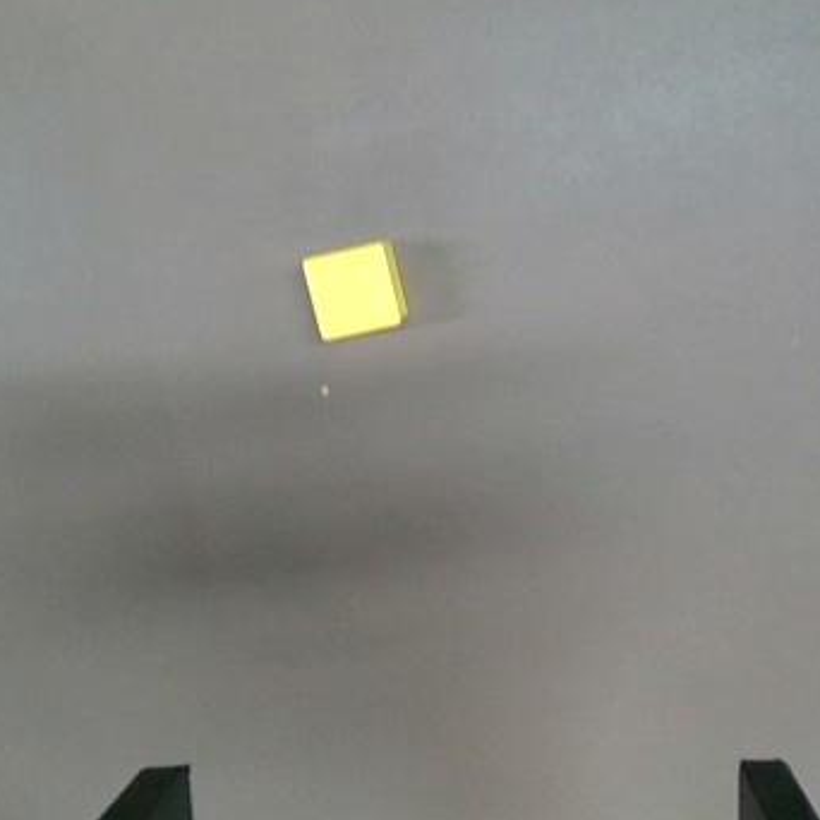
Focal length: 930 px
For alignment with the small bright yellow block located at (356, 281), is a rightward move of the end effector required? No
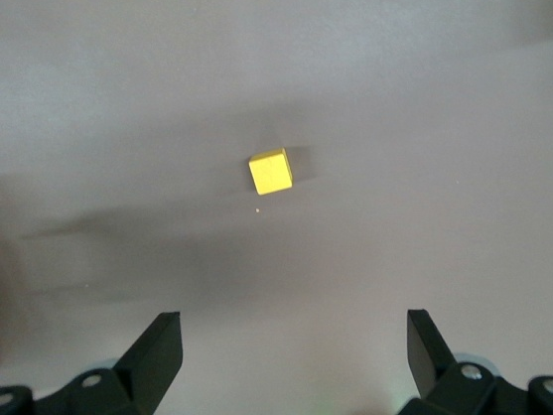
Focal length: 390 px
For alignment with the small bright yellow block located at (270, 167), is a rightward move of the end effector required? No
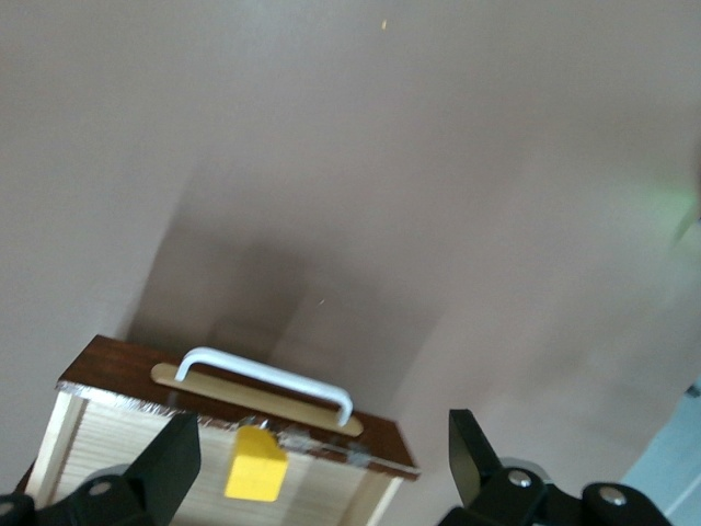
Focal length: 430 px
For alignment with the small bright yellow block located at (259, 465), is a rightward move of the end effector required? No
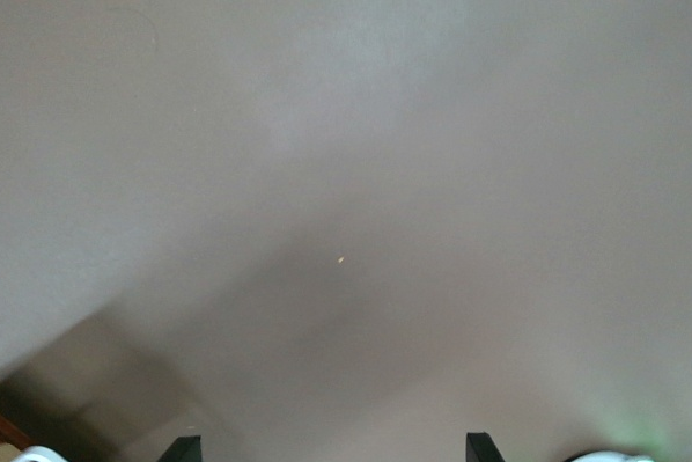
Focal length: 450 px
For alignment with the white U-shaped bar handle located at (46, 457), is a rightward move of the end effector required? No
